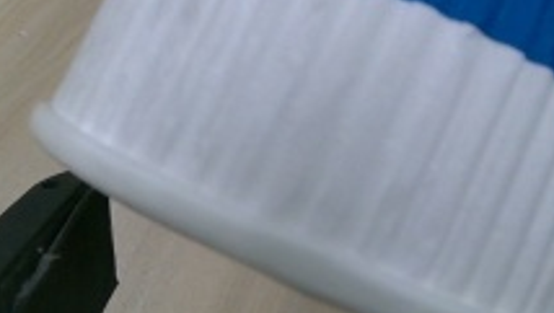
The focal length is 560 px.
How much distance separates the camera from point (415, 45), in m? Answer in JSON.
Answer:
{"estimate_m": 0.063}
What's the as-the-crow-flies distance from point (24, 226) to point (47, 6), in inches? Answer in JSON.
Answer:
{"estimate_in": 7.3}
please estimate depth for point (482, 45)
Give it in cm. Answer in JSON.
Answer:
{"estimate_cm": 6.3}
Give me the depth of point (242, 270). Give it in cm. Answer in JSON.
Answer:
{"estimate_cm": 18.6}
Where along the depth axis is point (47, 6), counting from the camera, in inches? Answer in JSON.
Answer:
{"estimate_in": 9.2}
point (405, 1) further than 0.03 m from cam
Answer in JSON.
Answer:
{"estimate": true}
